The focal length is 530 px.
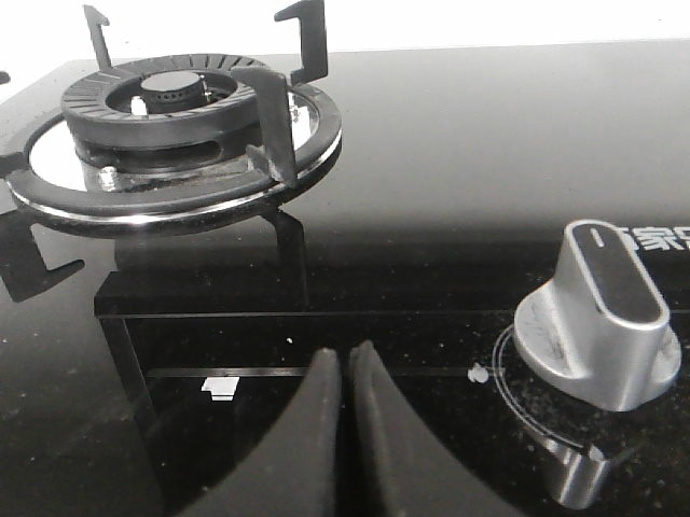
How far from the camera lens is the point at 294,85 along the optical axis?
0.370m

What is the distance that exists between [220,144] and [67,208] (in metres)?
0.080

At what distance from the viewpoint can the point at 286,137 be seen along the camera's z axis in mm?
236

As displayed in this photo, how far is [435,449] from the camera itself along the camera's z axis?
0.069 meters

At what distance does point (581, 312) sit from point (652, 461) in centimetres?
4.3

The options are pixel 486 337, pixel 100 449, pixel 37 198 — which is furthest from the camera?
pixel 37 198

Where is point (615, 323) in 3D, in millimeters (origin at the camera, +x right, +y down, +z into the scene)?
(63, 20, 125)

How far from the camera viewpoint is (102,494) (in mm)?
140

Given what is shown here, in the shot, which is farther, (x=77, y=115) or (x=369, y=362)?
(x=77, y=115)

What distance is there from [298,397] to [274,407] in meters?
0.076

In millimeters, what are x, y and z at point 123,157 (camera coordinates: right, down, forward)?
(-118, -42, 283)

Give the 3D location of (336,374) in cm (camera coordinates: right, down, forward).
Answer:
(-0.2, 2.5, 9.7)

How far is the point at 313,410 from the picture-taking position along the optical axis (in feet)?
0.269

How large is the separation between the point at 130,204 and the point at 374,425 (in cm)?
19.7

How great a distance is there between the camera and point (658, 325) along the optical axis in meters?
0.123

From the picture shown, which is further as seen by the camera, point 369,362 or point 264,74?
point 264,74

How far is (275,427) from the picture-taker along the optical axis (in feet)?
0.256

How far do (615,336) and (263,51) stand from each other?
0.492m

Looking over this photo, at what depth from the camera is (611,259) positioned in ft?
0.467

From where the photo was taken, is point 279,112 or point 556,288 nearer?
point 556,288

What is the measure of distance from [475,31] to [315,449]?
56.8 centimetres

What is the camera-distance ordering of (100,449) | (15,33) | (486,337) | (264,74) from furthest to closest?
(15,33), (264,74), (486,337), (100,449)

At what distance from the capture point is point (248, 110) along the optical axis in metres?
0.287
